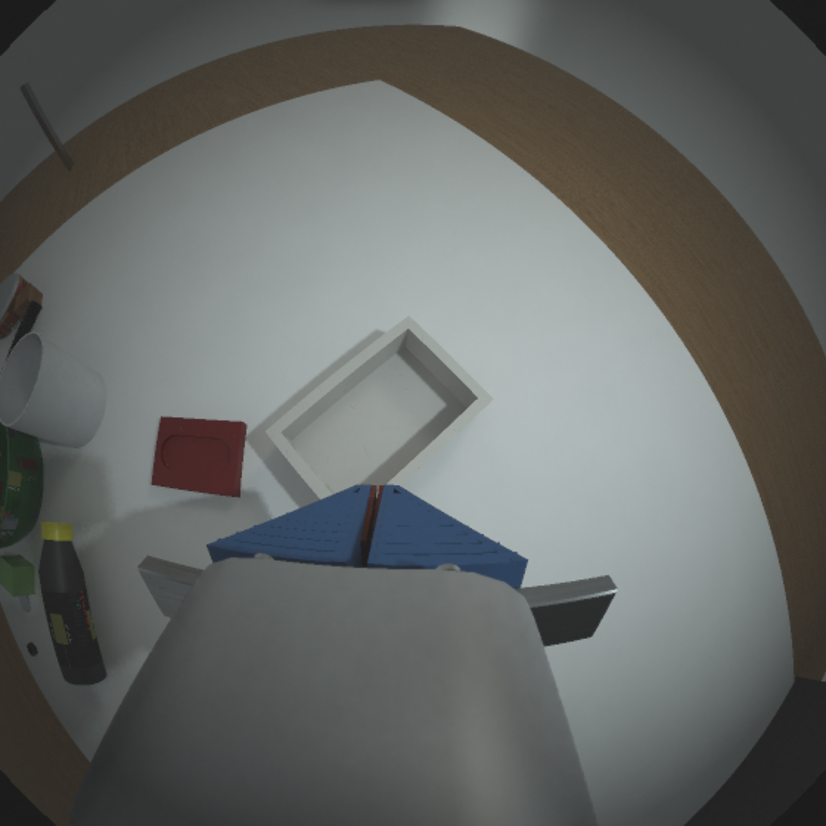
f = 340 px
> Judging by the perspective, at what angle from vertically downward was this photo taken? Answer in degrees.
~17 deg.
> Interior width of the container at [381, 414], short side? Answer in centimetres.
~6.1 cm.
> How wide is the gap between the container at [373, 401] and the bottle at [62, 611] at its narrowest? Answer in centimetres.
~19.6 cm.
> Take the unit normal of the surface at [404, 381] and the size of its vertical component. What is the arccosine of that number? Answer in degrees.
~0 deg.
